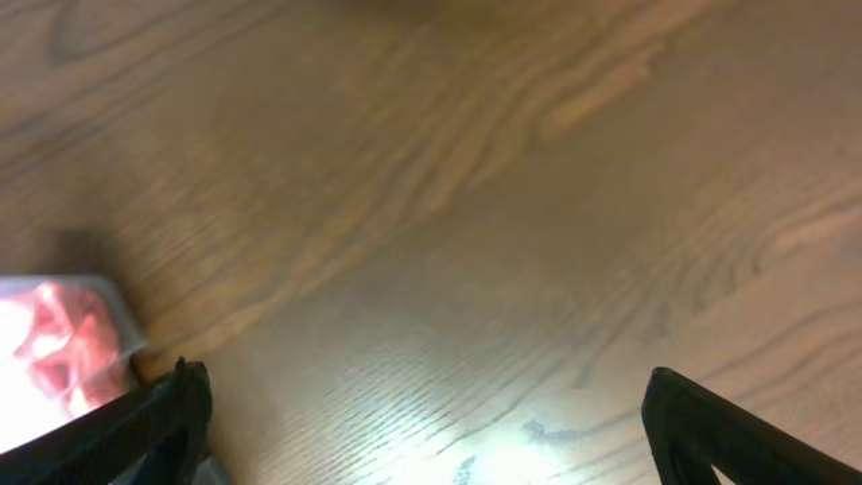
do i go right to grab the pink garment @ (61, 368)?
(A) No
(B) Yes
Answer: (A)
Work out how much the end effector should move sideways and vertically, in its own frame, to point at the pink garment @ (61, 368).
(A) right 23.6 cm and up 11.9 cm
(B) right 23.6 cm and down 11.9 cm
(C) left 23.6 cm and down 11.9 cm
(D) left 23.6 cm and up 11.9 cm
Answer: (C)
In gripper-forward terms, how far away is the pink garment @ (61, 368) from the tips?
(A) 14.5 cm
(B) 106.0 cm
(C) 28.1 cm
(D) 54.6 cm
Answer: (A)
